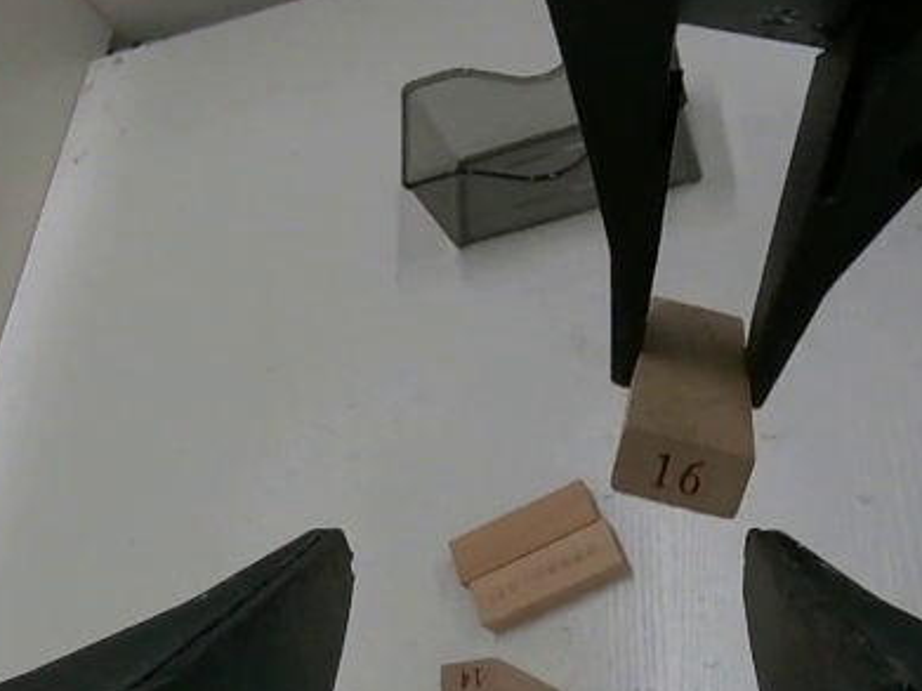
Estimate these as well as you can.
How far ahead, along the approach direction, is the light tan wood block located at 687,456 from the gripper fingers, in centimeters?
around 2.4 cm

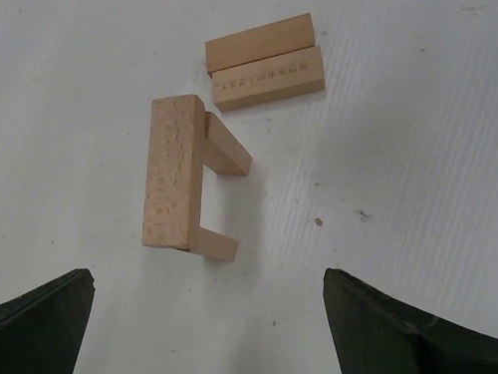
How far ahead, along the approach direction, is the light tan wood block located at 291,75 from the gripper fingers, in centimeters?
around 15.8 cm

